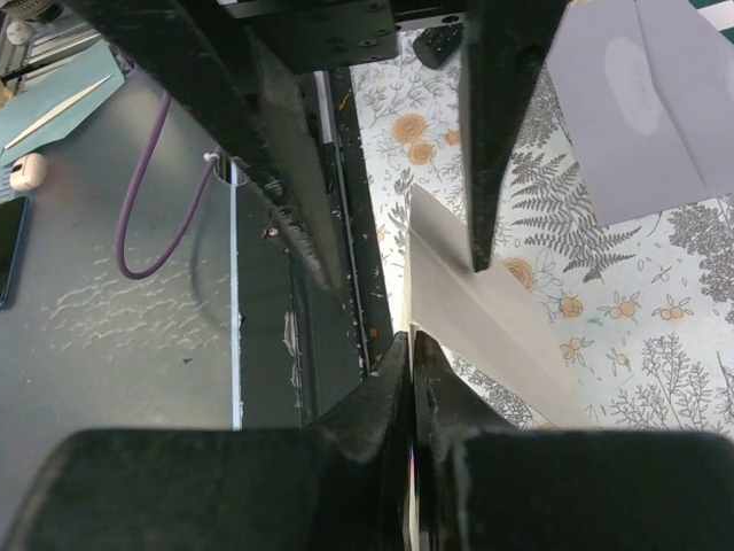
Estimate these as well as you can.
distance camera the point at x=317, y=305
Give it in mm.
485 millimetres from the camera.

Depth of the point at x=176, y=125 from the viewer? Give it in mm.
Roughly 677 millimetres from the viewpoint.

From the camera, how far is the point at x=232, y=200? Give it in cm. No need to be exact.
Maybe 58 centimetres.

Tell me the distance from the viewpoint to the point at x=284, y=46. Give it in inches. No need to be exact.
Looks like 6 inches.

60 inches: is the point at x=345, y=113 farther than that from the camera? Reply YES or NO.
NO

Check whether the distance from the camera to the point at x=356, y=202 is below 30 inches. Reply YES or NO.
YES

